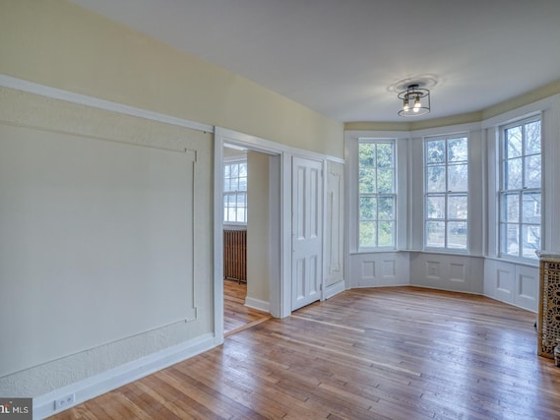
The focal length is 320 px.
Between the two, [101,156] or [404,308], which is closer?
[101,156]

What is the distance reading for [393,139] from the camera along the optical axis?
5.42 metres

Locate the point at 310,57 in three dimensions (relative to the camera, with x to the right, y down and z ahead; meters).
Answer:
(0.28, -1.40, 2.94)

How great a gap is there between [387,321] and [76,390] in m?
3.13

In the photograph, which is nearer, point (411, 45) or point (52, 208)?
point (52, 208)

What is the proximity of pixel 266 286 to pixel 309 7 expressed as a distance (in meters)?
3.17

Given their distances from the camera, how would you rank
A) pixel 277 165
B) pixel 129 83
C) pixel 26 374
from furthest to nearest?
pixel 277 165 > pixel 129 83 > pixel 26 374

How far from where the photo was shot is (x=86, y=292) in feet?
7.37

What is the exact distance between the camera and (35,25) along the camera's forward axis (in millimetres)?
2013

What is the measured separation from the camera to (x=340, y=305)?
4439 mm

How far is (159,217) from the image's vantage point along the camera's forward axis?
2680mm

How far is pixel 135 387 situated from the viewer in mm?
2397

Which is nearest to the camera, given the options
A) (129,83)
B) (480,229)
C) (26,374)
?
(26,374)

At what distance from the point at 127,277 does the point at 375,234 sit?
409 centimetres

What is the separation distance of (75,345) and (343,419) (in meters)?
1.86

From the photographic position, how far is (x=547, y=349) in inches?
112

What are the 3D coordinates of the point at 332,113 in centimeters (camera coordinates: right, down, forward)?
(77, -143, 473)

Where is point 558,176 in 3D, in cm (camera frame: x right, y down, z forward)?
(321, -39, 369)

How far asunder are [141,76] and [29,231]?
55.1 inches

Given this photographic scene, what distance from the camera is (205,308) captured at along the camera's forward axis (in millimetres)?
3042

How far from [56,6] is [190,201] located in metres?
1.63

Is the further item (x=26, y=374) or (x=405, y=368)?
(x=405, y=368)

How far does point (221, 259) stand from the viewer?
126 inches
